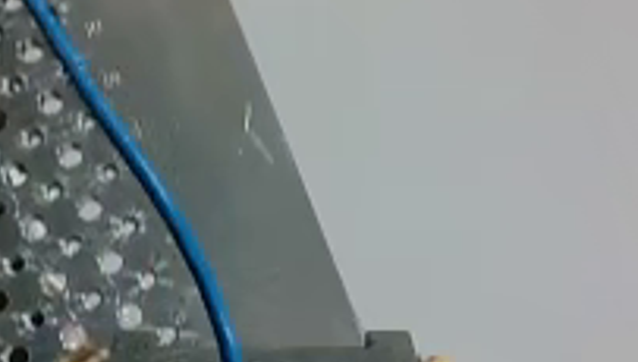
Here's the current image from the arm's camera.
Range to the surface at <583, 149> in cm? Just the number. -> 36.1
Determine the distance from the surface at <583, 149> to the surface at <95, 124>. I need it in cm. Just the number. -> 17.8
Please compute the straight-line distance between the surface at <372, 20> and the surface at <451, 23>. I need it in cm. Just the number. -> 3.0
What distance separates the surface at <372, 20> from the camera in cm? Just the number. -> 35.8
